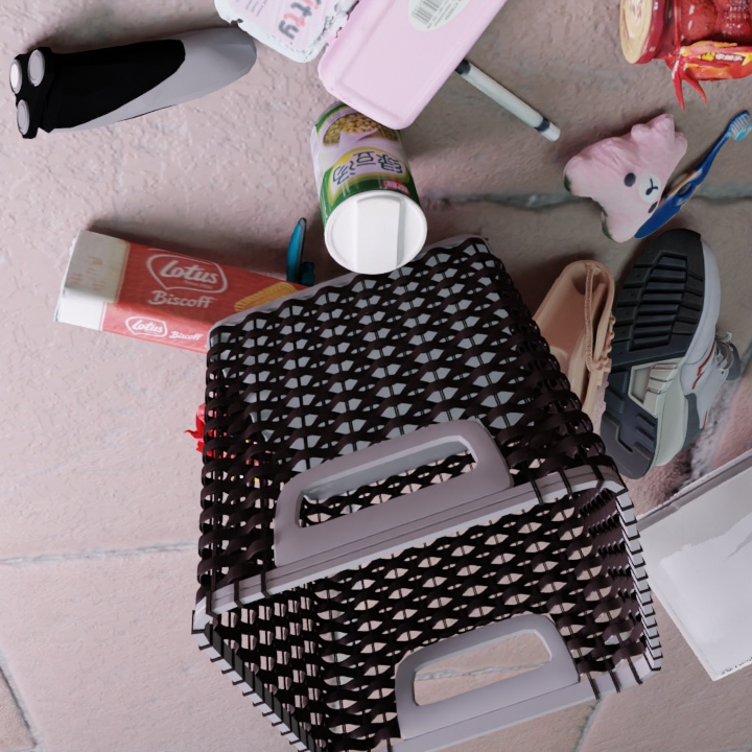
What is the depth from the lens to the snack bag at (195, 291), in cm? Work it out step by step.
Opposite edges: (77, 235), (300, 290)
Real span across the view: about 17.6 cm
Span in pixels = sqrt((300 - 77)^2 + (290 - 235)^2) = 230 px
Focal length: about 960 px
Depth = focal length * real span / span in pixels = 960 * 17.6 / 230 = 73.5 cm
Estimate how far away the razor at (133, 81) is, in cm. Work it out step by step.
Opposite edges: (14, 95), (256, 58)
Real span across the view: about 15.7 cm
Span in pixels = sqrt((256 - 14)^2 + (95 - 58)^2) = 245 px
Depth = focal length * real span / span in pixels = 960 * 15.7 / 245 = 61.5 cm
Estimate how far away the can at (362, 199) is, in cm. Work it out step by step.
Opposite edges: (345, 104), (371, 274)
Real span across the view: about 11.9 cm
Span in pixels = sqrt((371 - 345)^2 + (274 - 104)^2) = 172 px
Depth = focal length * real span / span in pixels = 960 * 11.9 / 172 = 66.4 cm
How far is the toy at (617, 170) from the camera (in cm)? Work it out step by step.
Opposite edges: (576, 196), (671, 115)
Real span across the view: about 9.7 cm
Span in pixels = sqrt((671 - 576)^2 + (196 - 115)^2) = 125 px
Depth = focal length * real span / span in pixels = 960 * 9.7 / 125 = 74.5 cm
